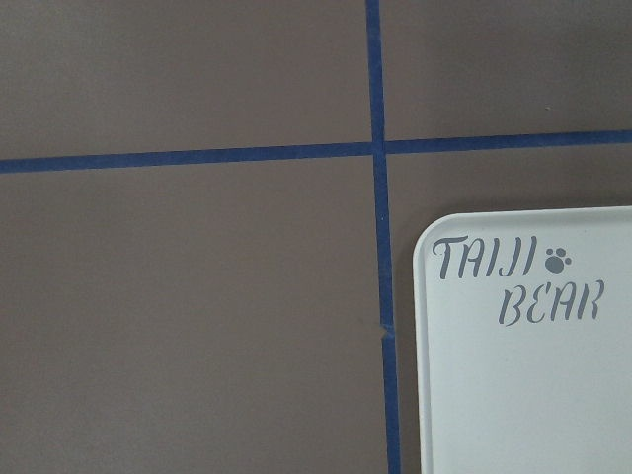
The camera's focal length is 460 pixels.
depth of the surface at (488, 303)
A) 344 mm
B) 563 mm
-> A
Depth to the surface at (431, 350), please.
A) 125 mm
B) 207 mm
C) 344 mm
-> C
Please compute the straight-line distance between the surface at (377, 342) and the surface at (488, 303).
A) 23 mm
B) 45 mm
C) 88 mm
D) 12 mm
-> C
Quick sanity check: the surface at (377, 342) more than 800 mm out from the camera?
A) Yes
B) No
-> B
